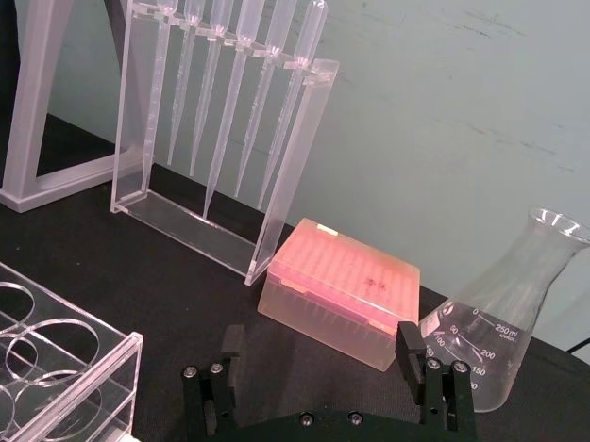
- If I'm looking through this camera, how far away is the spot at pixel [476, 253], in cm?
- Roughly 65.7 cm from the viewpoint.
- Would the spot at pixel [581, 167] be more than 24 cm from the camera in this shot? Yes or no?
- Yes
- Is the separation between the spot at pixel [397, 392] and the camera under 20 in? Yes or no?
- Yes
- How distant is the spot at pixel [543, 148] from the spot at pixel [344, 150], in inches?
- approx 12.2 in
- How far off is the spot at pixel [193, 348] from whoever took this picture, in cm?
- The depth is 25.4 cm.
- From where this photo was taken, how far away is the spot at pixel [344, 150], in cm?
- Roughly 66.8 cm from the viewpoint.
